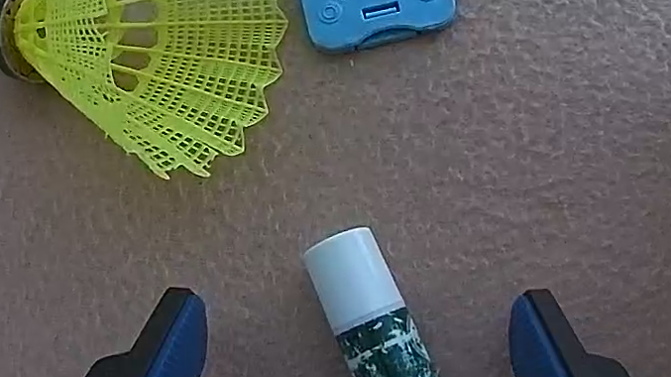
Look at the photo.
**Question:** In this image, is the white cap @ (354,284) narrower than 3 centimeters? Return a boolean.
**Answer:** True

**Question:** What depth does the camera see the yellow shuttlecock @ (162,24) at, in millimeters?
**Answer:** 140 millimeters

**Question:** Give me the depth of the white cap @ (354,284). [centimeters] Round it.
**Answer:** 12 centimeters

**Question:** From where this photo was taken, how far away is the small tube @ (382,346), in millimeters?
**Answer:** 110 millimeters

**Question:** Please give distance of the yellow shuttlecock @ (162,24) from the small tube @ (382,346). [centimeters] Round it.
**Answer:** 9 centimeters

